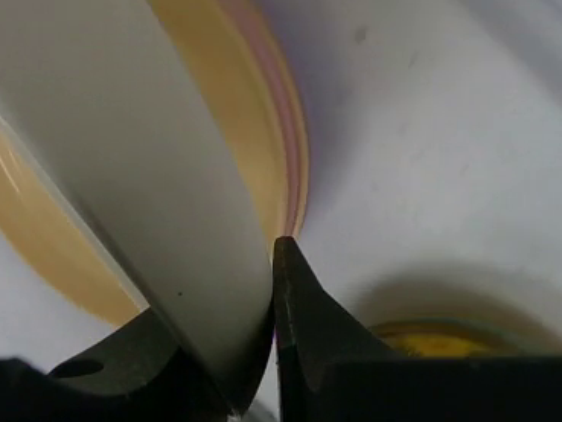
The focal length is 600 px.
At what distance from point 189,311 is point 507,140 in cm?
19.9

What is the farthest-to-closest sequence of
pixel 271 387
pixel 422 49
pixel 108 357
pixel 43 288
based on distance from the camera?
pixel 43 288 → pixel 271 387 → pixel 422 49 → pixel 108 357

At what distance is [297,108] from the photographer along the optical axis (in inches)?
10.64

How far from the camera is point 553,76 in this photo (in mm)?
235

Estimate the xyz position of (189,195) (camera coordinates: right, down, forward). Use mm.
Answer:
(-15, -3, 96)

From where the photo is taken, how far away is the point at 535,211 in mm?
259

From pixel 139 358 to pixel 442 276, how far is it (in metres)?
0.232

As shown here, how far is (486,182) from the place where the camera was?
0.861 ft

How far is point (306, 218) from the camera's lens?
1.007ft

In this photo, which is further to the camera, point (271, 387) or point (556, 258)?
point (271, 387)

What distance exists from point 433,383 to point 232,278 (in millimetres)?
73

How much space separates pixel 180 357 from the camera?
3.15 inches

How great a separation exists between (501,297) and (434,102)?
0.316 feet

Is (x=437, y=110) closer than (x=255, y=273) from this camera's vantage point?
No

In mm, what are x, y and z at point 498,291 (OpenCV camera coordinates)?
(100, 37, 280)

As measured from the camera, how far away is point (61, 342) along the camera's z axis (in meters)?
0.424

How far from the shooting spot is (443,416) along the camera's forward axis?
1.27 inches
